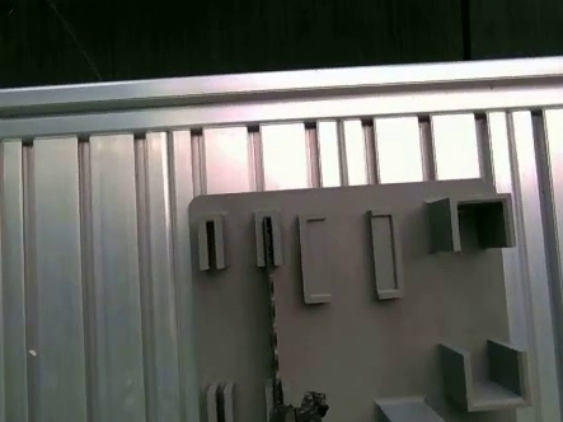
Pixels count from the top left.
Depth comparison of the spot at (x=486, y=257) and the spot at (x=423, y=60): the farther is the spot at (x=423, y=60).
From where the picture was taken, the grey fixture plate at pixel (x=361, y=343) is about 33.5 cm away.
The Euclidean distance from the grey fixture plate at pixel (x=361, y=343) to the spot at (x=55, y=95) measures 26.8 cm.
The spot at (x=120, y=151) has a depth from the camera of 34.3 cm.
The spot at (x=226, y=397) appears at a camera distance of 30.8 cm.
